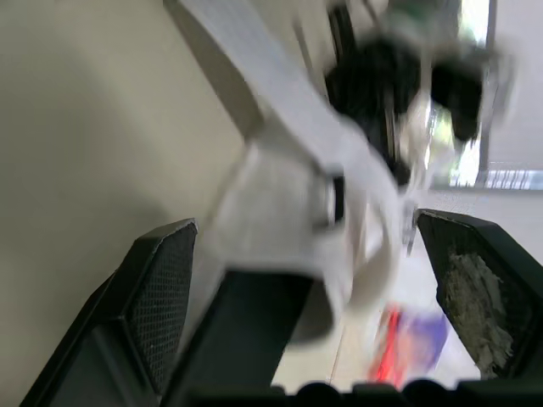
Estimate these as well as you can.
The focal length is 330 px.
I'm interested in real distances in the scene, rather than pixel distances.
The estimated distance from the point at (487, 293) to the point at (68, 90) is 130 millimeters.
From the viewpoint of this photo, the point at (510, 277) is 63 millimeters away.
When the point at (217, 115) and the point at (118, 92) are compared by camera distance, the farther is the point at (217, 115).
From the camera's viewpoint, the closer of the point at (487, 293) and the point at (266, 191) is the point at (487, 293).
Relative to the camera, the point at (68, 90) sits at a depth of 106 millimeters.
